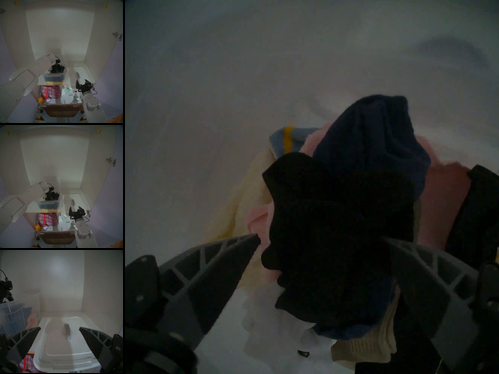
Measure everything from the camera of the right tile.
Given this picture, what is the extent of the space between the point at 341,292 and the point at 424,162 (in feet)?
0.331

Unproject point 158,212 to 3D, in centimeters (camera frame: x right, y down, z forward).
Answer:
(-33.3, 5.4, 35.8)

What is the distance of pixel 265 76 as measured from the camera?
42.2 centimetres

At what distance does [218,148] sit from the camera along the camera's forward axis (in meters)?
0.396

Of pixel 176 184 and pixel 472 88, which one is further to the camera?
pixel 176 184

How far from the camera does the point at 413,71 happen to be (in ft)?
0.854

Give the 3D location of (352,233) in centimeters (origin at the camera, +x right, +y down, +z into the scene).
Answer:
(2.2, 2.6, 10.0)

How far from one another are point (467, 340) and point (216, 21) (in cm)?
62.0

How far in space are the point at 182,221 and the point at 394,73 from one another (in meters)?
0.511

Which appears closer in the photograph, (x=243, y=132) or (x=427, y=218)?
(x=427, y=218)

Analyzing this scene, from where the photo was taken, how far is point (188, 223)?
0.386 metres

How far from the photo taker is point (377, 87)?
0.923ft

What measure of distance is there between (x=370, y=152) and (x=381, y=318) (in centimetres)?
12.9

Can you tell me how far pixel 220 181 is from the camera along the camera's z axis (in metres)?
0.391

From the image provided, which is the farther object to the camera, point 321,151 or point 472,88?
point 472,88

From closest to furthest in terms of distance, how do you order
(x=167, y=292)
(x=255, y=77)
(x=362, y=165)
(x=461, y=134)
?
(x=167, y=292) → (x=362, y=165) → (x=461, y=134) → (x=255, y=77)

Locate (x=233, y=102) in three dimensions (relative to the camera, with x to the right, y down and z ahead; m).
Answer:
(-0.178, -0.191, 0.396)

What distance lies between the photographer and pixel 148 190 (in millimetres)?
352

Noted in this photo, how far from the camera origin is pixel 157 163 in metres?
0.355

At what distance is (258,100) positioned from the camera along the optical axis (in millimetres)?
410

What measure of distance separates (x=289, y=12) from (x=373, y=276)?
23.89 inches

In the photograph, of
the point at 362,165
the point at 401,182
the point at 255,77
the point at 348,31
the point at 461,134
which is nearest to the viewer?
the point at 401,182

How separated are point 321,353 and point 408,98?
0.334m
